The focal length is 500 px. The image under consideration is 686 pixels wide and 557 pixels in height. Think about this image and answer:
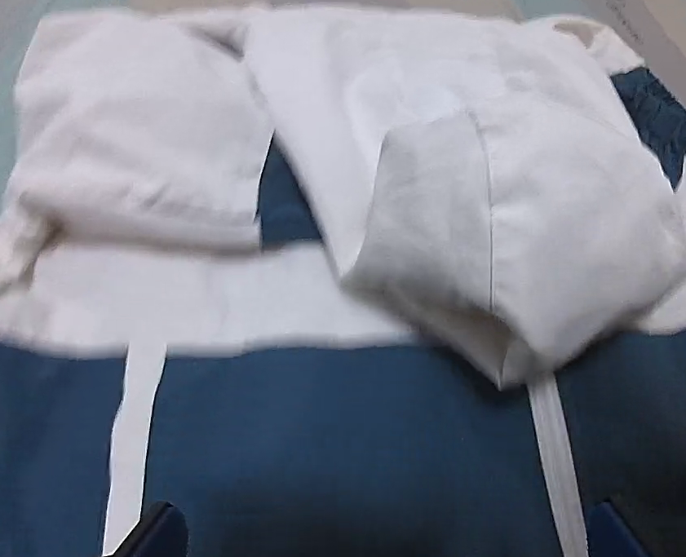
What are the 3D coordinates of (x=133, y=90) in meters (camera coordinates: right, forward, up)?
(-0.118, 0.254, 0.110)

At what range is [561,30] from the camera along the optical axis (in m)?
0.362

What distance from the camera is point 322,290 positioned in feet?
0.743

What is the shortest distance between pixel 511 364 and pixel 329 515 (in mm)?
91

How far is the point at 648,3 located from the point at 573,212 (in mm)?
730

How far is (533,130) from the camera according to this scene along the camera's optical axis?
0.172m

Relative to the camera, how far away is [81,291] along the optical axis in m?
0.212

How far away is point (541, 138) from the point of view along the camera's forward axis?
17.0cm

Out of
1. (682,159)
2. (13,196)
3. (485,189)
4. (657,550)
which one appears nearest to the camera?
(657,550)

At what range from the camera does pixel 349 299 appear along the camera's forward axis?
223 millimetres

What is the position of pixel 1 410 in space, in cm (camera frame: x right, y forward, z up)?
(-14.4, 17.0, -4.7)

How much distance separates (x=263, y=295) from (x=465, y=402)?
0.099 metres

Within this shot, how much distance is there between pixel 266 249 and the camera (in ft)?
0.789

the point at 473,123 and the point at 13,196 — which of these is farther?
the point at 13,196

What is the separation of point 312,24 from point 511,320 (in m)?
0.267

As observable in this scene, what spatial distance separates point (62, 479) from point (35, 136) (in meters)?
0.191

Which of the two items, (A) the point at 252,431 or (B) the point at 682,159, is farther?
(B) the point at 682,159

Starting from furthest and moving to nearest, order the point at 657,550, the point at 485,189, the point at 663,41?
1. the point at 663,41
2. the point at 485,189
3. the point at 657,550

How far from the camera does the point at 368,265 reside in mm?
206

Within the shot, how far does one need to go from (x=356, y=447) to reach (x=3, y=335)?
163 millimetres

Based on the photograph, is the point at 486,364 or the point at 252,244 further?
the point at 252,244

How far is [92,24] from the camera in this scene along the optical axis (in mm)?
274

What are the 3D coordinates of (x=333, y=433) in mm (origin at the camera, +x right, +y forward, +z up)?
(-4, 184, -58)
